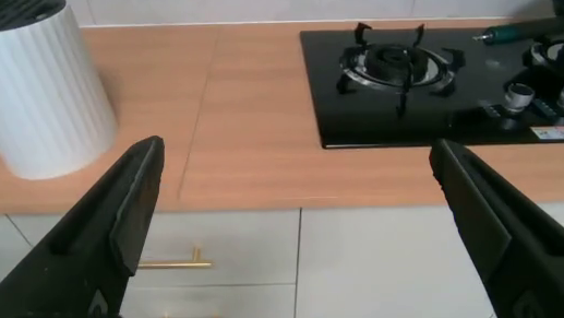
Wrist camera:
more remote of the holder near 23,81 and pixel 496,160: Pixel 496,160.
more remote of pixel 309,281 and pixel 498,162: Pixel 309,281.
more remote of pixel 298,258 and pixel 323,45: Pixel 323,45.
more remote of pixel 46,112 and pixel 126,58: Pixel 126,58.
real distance pixel 496,160 to the holder near 23,81: 624 mm.
distance between pixel 498,162 and pixel 298,258: 337 mm.
pixel 126,58 to pixel 323,45 straight line: 420 mm.
